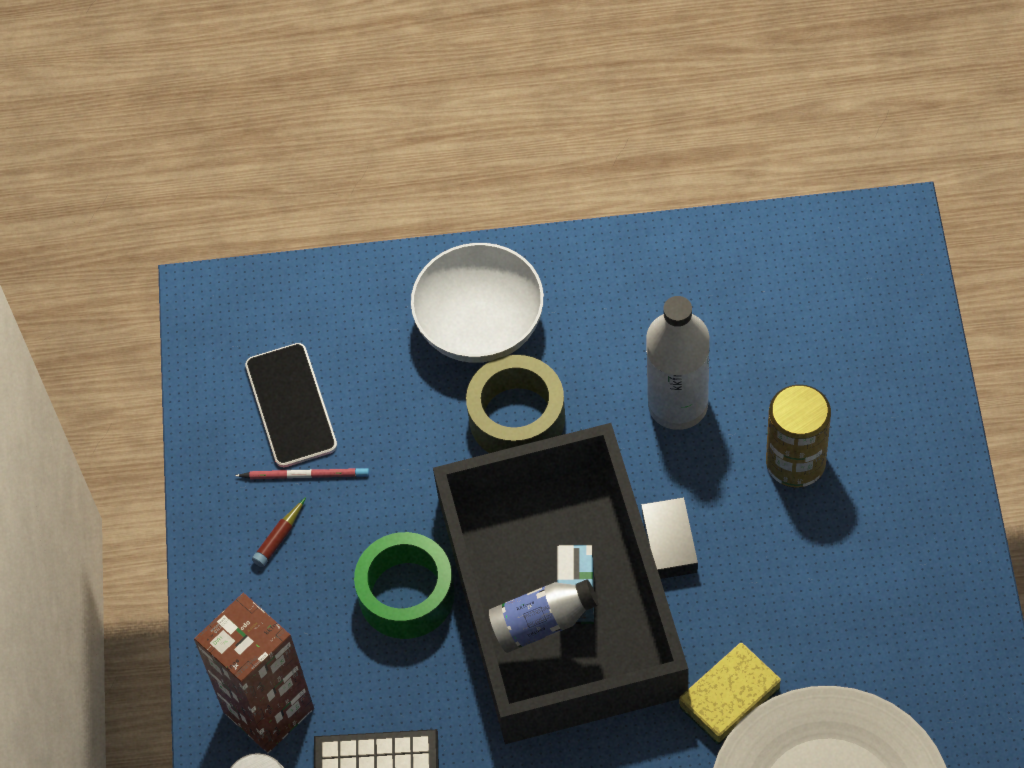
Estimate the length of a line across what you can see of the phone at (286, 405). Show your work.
True span: about 7.0 cm
Edge pixels: (261, 414), (320, 395)
Span in the image = sqrt((320 - 261)^2 + (414 - 395)^2) = 62 px
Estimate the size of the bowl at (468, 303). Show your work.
True span: about 14.9 cm
Edge pixels: (411, 303), (542, 303)
Span in the image = 542 - 411 = 131 px
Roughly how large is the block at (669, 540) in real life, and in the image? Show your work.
True span: about 8.5 cm
Edge pixels: (661, 501), (677, 575)
Span in the image = sqrt((677 - 661)^2 + (575 - 501)^2) = 76 px
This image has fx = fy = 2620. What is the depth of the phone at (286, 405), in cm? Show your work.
Depth = focal length * true span / span in the image = 2620 * 7.0 / 62 = 295.8 cm
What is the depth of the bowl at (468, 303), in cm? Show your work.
Depth = focal length * true span / span in the image = 2620 * 14.9 / 131 = 298.0 cm
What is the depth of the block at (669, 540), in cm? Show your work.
Depth = focal length * true span / span in the image = 2620 * 8.5 / 76 = 293.0 cm
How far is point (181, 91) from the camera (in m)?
3.993
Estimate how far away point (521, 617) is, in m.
2.722
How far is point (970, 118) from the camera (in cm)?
388.7
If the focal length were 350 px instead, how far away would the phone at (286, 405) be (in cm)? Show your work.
Depth = focal length * true span / span in the image = 350 * 7.0 / 62 = 39.5 cm
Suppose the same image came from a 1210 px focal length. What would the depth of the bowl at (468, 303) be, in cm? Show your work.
Depth = focal length * true span / span in the image = 1210 * 14.9 / 131 = 137.6 cm
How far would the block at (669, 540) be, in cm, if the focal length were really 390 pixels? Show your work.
Depth = focal length * true span / span in the image = 390 * 8.5 / 76 = 43.6 cm
